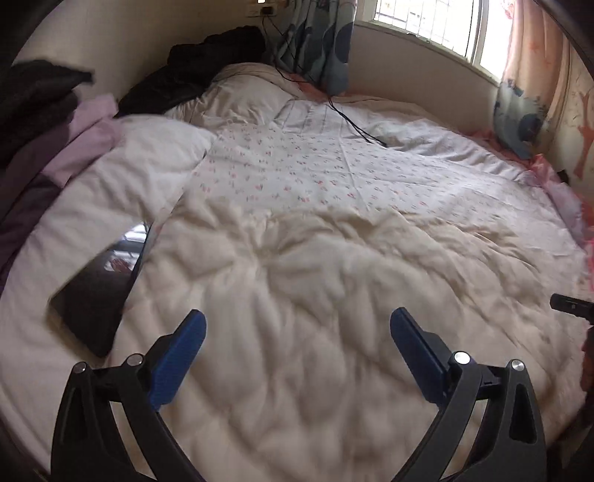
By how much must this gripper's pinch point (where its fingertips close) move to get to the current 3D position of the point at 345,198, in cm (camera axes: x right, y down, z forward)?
(8.2, -12.2, 25.5)

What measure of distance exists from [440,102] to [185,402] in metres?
1.380

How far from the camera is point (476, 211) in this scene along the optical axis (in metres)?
0.421

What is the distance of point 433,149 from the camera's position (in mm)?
631

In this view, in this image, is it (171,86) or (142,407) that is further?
(171,86)

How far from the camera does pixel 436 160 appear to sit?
597mm

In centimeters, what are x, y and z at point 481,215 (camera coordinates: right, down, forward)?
(44.0, -7.9, 41.3)

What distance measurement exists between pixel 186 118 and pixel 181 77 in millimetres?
143

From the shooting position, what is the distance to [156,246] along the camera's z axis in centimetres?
20.6

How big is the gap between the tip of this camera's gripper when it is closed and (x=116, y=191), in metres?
0.241

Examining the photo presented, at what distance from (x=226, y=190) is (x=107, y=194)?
198 mm

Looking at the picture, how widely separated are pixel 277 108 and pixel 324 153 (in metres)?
0.264

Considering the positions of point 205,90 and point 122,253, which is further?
point 205,90

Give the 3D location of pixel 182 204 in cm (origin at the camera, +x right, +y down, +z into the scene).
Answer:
(-13.9, -5.3, 24.5)

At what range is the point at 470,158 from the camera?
64.0cm

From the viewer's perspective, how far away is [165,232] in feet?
0.714

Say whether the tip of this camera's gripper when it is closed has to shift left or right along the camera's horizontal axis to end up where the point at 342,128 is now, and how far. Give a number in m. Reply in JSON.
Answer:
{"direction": "right", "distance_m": 0.138}

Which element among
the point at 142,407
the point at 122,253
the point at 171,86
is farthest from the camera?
the point at 171,86

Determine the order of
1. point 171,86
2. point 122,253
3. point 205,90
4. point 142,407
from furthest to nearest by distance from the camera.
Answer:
point 205,90, point 171,86, point 122,253, point 142,407

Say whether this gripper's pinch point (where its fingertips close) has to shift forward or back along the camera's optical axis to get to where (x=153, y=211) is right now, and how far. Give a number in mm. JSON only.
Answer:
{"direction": "forward", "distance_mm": 109}

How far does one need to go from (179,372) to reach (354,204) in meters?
0.359

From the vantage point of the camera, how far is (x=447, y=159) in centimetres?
61.9

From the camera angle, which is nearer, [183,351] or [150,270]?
[183,351]

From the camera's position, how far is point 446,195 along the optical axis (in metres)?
0.446

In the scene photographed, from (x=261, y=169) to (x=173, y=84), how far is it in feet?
1.377

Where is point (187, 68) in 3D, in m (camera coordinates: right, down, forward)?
(-0.322, -0.529, 0.448)

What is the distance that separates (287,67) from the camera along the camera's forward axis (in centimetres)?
71.6
